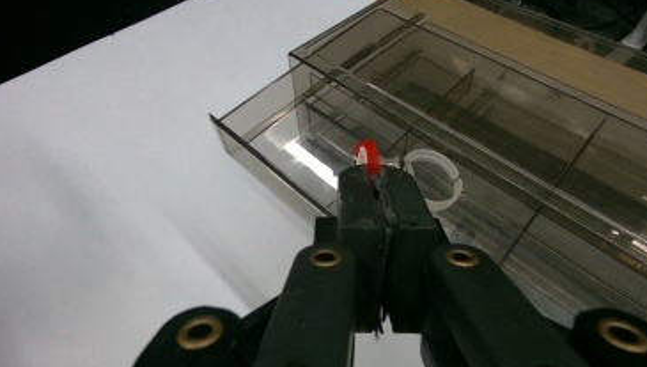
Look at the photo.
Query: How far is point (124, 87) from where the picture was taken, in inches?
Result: It's 14.4 in away.
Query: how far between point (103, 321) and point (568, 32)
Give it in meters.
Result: 0.325 m or so.
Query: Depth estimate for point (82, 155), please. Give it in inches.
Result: About 12.6 in.
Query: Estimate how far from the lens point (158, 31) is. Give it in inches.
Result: About 16.5 in from the camera.
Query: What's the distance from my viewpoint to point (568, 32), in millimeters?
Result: 215 mm, roughly.
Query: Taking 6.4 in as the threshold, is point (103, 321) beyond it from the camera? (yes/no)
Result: yes
